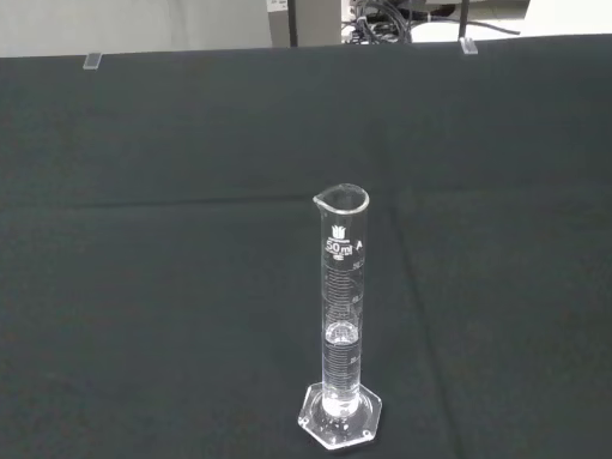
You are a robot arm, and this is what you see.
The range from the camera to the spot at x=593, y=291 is 62.2 cm.
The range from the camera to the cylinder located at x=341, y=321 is 45.4 cm.
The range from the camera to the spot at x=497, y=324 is 59.5 cm.
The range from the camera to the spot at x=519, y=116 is 84.7 cm.
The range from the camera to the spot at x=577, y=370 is 55.5 cm.
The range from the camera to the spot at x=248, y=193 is 74.0 cm.
